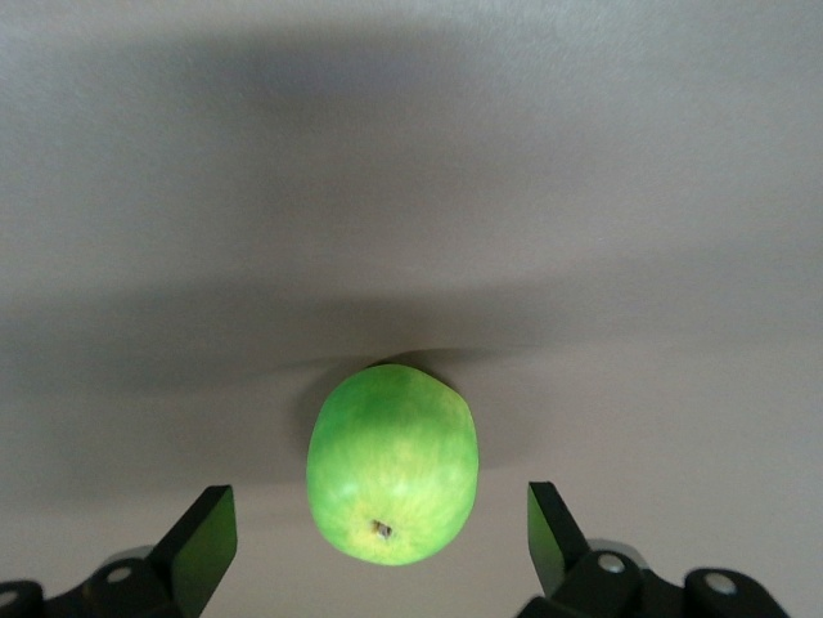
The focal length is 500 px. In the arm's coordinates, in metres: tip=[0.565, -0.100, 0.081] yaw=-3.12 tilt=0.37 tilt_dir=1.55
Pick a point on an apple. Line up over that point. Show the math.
Apple: pixel (392, 479)
Going straight down, the gripper lands at: (389, 400)
Error right in the image ≈ 0.003 m
Error up in the image ≈ -0.019 m
Image right, in the arm's axes = (cos(yaw), sin(yaw)) = (cos(-3.12), sin(-3.12)) = (-1.000, -0.022)
Image up, in the arm's axes = (-sin(yaw), cos(yaw)) = (0.022, -1.000)
Move = error right × image right + error up × image up = 0.003 × (-1.000, -0.022) + (-0.019) × (0.022, -1.000) = (-0.003, 0.019) m
Target = tip + move = (0.565, -0.100) + (-0.003, 0.019) = (0.562, -0.081) m
Distance to move = √((-0.003)² + 0.019²) = 0.019 m
Lined up before moving (within 0.02 m)? 0.019 < 0.02, so yes
